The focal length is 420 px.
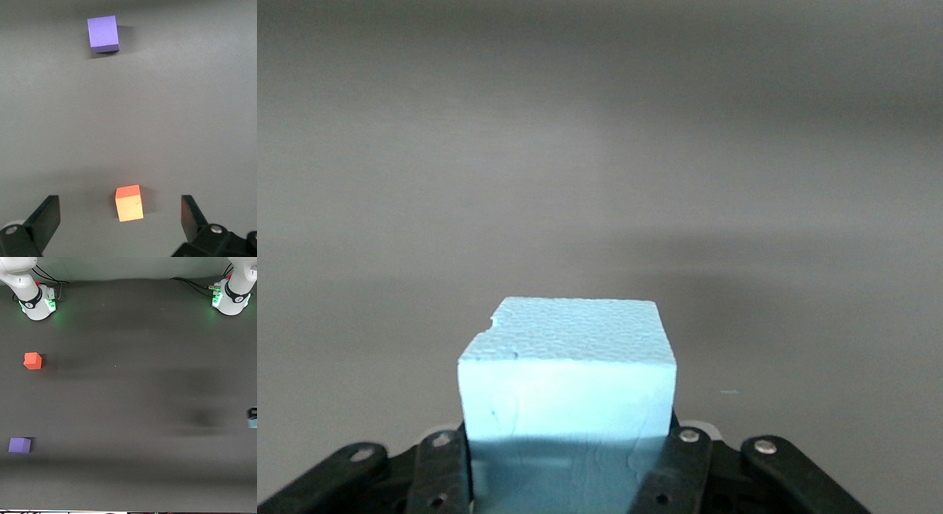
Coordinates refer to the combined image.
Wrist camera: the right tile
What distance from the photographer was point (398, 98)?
14.61 inches

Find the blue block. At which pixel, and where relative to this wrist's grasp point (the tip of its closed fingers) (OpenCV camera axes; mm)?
(569,375), offset (2, -34, -61)

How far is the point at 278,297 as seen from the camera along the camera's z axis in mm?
407

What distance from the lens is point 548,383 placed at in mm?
104

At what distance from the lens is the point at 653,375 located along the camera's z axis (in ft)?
0.34

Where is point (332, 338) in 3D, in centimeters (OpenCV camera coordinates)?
(-27.4, 7.8, 41.6)

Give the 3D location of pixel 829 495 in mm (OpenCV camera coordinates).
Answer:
(49, 51, 90)

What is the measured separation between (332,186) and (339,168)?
1.9cm

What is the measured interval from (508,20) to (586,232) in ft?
0.65

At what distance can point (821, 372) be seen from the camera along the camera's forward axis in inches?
16.67

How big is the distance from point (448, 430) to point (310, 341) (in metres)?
0.39

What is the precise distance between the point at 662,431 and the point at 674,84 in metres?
0.33

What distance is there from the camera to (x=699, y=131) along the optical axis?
0.38m

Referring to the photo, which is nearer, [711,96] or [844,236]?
[711,96]

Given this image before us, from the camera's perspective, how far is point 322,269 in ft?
1.32

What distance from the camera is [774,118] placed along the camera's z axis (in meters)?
0.37

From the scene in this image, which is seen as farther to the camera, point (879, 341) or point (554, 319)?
point (879, 341)

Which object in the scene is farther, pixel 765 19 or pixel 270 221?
pixel 270 221
